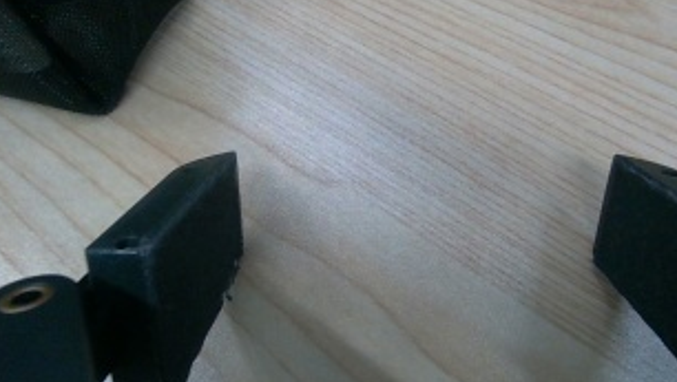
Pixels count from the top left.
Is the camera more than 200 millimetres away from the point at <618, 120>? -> nope
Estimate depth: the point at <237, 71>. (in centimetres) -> 12.6
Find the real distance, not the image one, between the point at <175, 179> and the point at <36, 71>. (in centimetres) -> 4.8
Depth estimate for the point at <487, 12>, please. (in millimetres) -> 129
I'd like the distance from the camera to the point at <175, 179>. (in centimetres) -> 8.0
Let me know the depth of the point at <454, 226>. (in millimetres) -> 104
